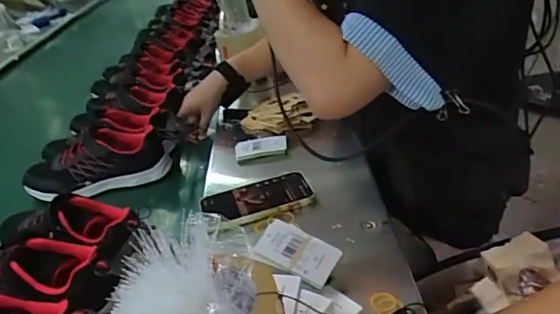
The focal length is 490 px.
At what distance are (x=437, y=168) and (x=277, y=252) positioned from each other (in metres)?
0.323

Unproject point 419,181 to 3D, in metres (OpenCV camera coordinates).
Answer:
(0.203, 0.035, 0.718)

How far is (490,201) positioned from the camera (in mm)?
779

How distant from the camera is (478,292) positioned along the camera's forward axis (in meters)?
0.596

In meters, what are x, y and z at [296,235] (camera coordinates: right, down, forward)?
(0.017, 0.082, 0.521)

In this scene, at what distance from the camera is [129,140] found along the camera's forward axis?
33.11 inches

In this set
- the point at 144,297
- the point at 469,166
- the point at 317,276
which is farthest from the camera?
the point at 469,166

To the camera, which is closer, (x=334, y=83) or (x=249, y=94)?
(x=334, y=83)

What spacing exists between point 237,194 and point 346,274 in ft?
0.585

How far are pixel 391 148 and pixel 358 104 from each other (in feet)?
0.423

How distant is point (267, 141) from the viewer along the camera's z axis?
79.9 cm

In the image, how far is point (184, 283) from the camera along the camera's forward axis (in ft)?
1.097

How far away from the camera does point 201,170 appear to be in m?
0.853

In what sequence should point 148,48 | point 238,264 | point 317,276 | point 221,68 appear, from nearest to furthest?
point 238,264
point 317,276
point 221,68
point 148,48

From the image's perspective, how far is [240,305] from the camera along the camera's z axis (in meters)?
0.350

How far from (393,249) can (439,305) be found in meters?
0.159

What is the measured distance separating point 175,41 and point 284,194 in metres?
0.908

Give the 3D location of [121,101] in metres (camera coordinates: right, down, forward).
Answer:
(-0.321, -0.113, 1.002)

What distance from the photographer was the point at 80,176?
2.657ft

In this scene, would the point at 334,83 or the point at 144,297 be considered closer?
the point at 144,297

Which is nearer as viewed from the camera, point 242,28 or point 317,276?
point 317,276

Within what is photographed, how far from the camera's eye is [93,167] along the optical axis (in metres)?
0.803

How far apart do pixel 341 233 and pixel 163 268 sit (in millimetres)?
295
